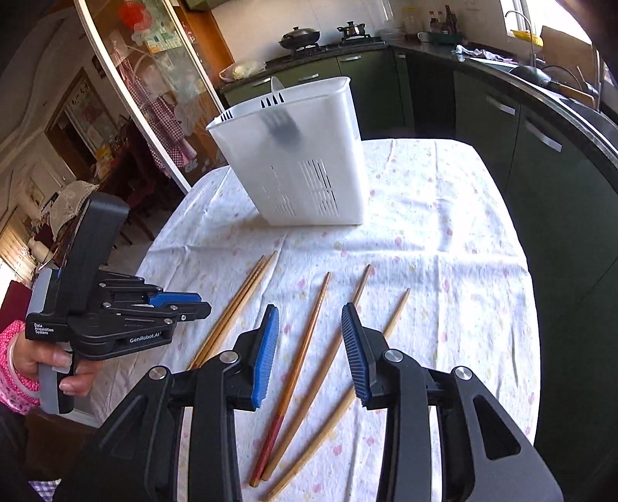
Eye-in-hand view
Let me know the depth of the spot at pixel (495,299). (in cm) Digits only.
16.7

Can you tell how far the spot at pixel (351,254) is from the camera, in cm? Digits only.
25.0

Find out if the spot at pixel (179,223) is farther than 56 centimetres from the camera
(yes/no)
no

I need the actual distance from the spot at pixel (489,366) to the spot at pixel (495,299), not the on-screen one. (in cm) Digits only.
6.4

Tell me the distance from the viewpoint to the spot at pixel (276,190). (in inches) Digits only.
10.1

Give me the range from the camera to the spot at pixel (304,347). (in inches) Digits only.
7.9

